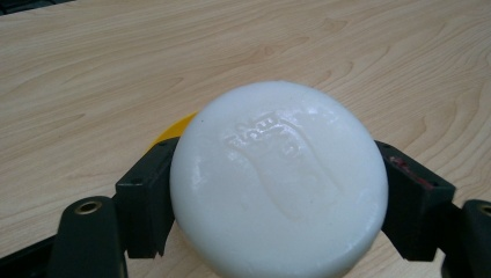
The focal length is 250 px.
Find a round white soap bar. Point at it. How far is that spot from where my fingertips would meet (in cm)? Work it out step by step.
Where the fingertips would meet: at (268, 153), depth: about 11.2 cm
Round white soap bar: at (278, 177), depth: about 6.7 cm
Ahead = object depth - fingertip depth = 6.7 - 11.2 = -4.5 cm
Right of the fingertips: about -0.2 cm
Down from the fingertips: about 0.4 cm
Total distance = sqrt(ahead^2 + right^2 + down^2) = sqrt((-4.5)^2 + (-0.2)^2 + 0.4^2) = 4.5 cm
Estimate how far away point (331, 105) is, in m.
0.076
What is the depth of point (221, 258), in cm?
6.2
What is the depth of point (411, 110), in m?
0.265
